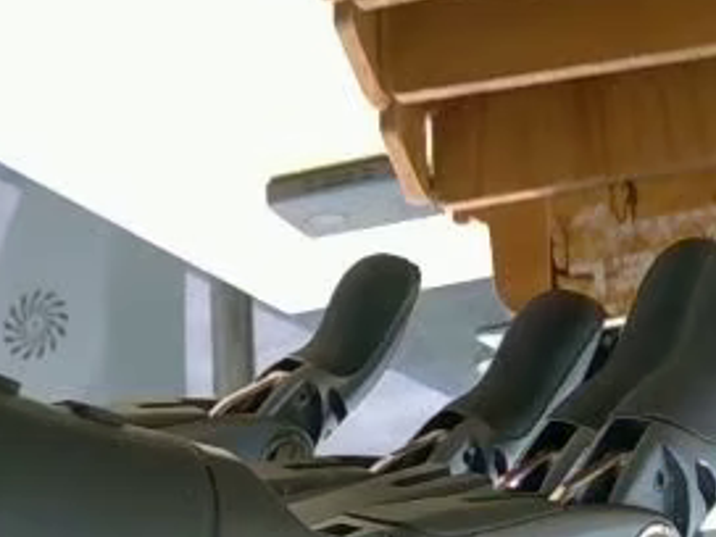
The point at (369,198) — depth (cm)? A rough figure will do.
52 centimeters

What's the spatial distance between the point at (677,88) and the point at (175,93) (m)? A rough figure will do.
0.26 meters

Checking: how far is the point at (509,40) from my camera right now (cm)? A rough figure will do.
21 centimeters

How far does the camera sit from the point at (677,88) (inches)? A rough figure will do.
9 inches

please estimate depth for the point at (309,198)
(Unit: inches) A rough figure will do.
20 inches

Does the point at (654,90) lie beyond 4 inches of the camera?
Yes

